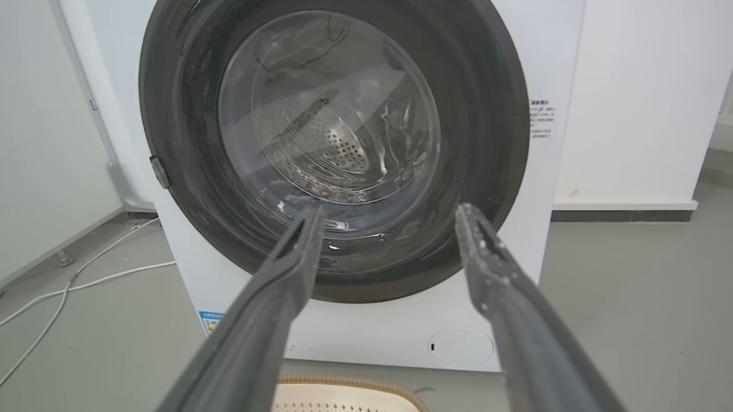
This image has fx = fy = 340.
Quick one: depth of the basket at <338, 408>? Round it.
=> ~52 cm
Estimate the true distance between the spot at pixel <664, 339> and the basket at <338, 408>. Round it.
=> ~67 cm
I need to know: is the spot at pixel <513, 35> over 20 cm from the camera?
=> Yes
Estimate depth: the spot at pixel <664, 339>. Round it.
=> ~66 cm
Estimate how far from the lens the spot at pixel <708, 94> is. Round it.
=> ~86 cm
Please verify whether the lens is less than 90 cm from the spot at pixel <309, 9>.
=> Yes
